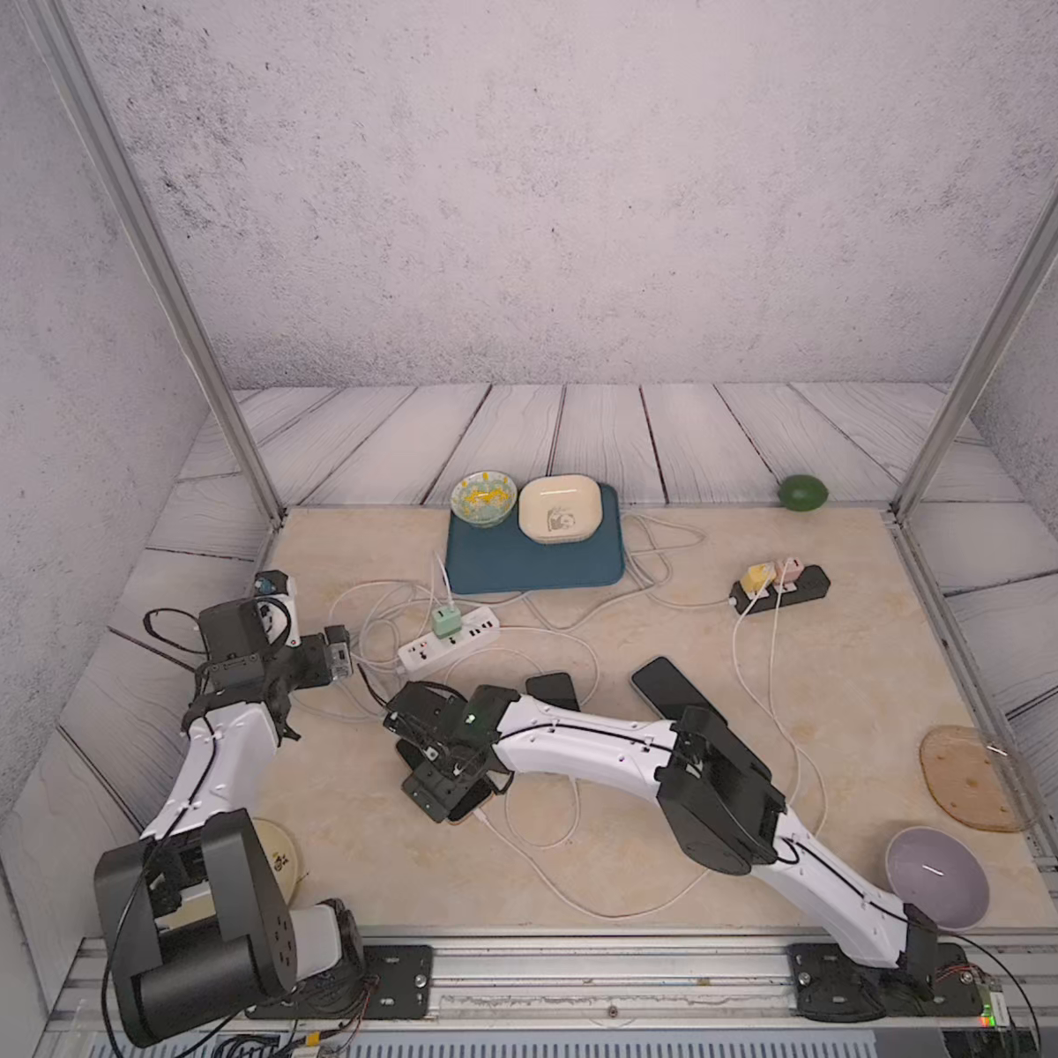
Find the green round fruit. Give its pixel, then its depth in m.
(800, 492), 1.203 m
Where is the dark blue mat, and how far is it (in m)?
(498, 557), 1.143 m
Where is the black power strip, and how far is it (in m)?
(809, 584), 1.087 m
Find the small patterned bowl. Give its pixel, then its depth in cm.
(481, 498), 121.2 cm
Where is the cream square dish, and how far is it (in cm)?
(561, 508), 119.4 cm
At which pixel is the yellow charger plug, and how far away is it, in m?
(756, 577), 1.034 m
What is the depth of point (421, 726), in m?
0.715
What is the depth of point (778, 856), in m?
0.580
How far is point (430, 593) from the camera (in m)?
1.072
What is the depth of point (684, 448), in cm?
117.8
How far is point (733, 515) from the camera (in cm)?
123.6
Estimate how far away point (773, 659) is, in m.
1.016
